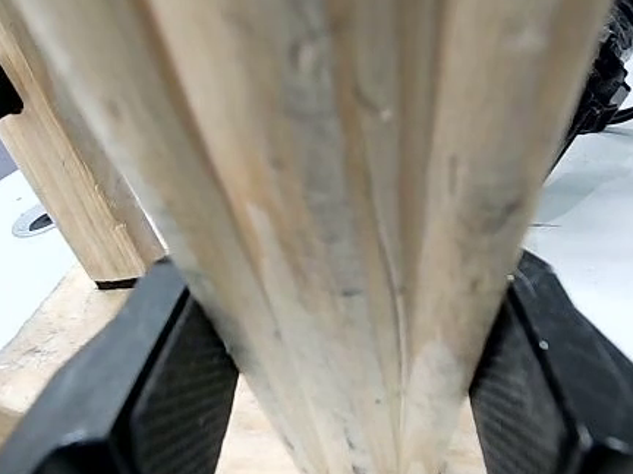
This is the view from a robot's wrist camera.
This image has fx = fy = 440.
Query: Depth reading at the surface at (3, 47)? Reply in plain English.
Result: It's about 18.7 cm away.
Query: In terms of depth, which comes first from the camera: the surface at (498, 319) or the surface at (394, 442)? Reply in plain English.
Result: That's the surface at (498, 319).
Query: Tell me which of the surface at (21, 208) and the surface at (163, 280) is more distant from the lens. Reply in plain English.
Result: That's the surface at (21, 208).
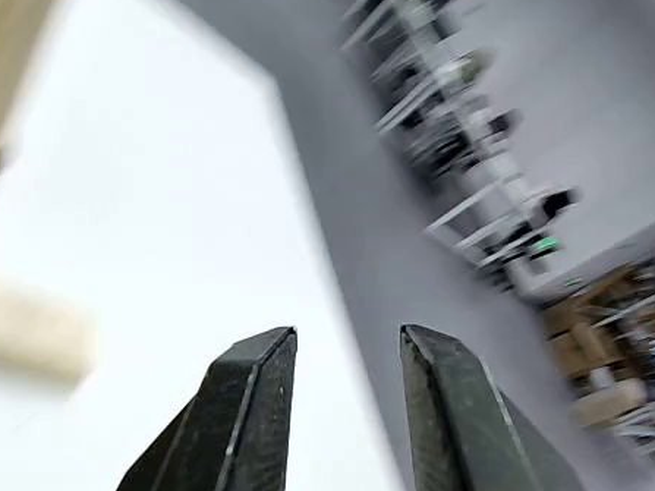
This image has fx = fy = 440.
Query: Depth reading at the surface at (75, 312)? Reply in plain English.
Result: It's about 26.2 cm away.
Query: In terms of depth, which comes first from the camera: the surface at (189, 447) or the surface at (46, 315)? Reply in plain English.
Result: That's the surface at (189, 447).
Query: Tell me which of the surface at (213, 383) and the surface at (24, 468) is more distant from the lens. Reply in plain English.
Result: That's the surface at (24, 468).
